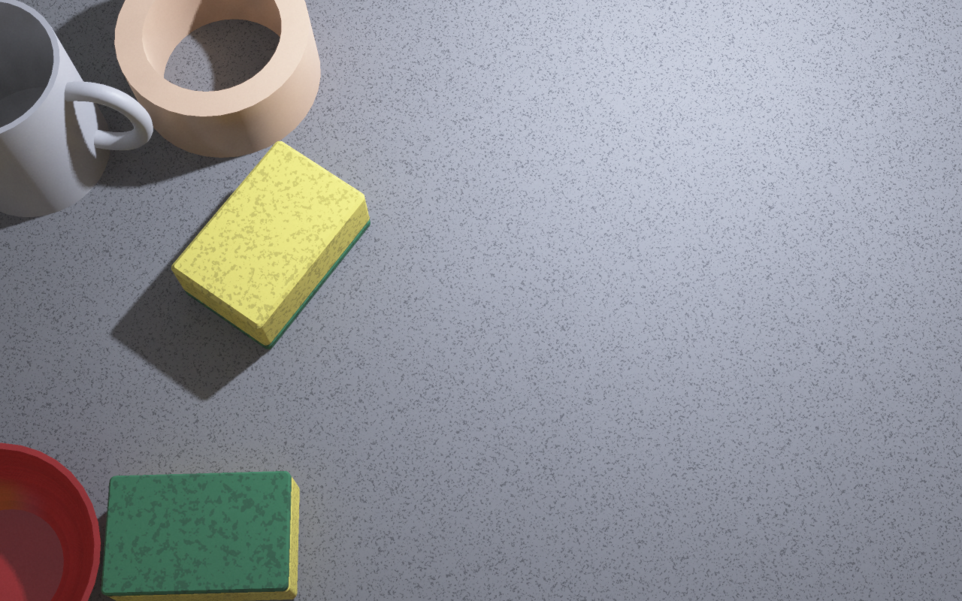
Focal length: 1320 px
More than 130 cm between the camera and the mug at (59,122)?
[A] Yes
[B] No
[B]
Range to the sponge at (201,537)?
[A] 63.4 cm
[B] 34.1 cm
[A]
Is the spot at (785,25) nearer than 200 cm to the camera or not?
[A] Yes
[B] No
[A]
What's the camera depth reading for the spot at (267,161)?
[A] 70.2 cm
[B] 45.3 cm
[A]
What is the distance between the camera and the spot at (319,195)?
[A] 123.6 cm
[B] 69.4 cm
[B]
Can you estimate how far the spot at (757,327) is from the mug at (59,122)?
[A] 8.3 cm
[B] 17.7 cm
[C] 37.9 cm
[C]
What's the straight distance from the sponge at (201,537) over to the spot at (785,25)?
[A] 90.8 cm
[B] 43.6 cm
[B]
From the camera's point of view, is the spot at (239,213) more than 100 cm away?
[A] No
[B] Yes
[A]
